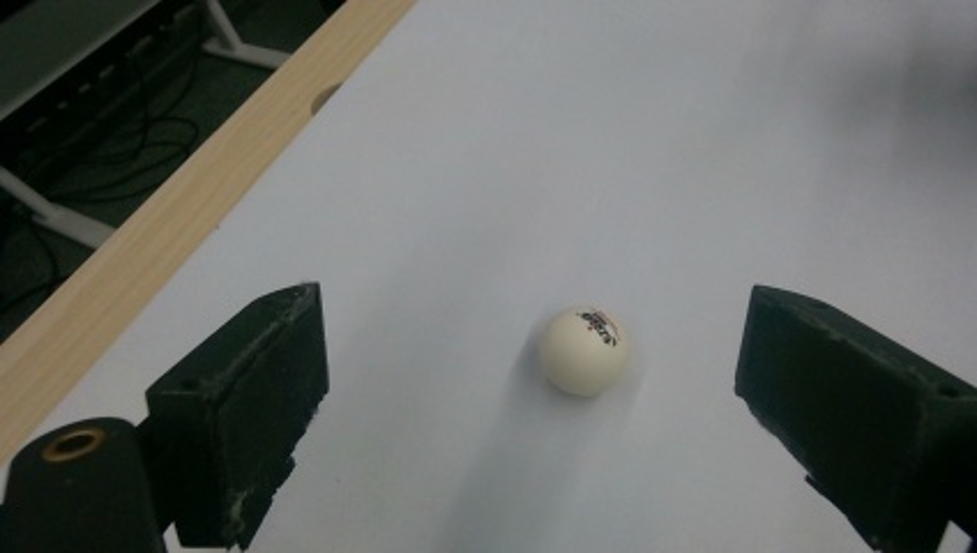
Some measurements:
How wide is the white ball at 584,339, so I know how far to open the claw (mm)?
39 millimetres
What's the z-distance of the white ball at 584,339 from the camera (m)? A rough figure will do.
0.22 metres
